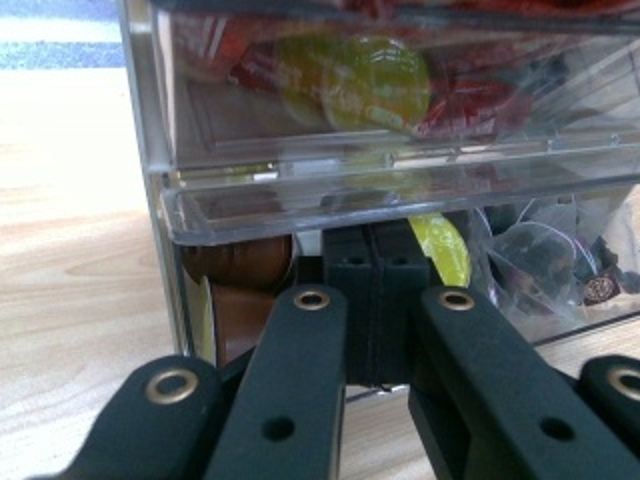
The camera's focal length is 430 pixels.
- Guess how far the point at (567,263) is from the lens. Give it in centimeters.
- 21.9 centimetres
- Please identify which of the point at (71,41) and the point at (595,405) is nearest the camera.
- the point at (595,405)
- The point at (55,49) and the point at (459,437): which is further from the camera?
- the point at (55,49)
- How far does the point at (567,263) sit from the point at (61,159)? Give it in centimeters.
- 32.2 centimetres
